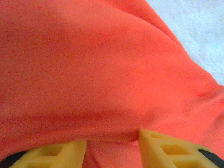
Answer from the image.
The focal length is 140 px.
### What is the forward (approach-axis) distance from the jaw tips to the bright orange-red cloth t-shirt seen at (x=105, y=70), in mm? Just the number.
24

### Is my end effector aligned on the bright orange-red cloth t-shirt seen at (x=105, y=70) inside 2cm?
nope

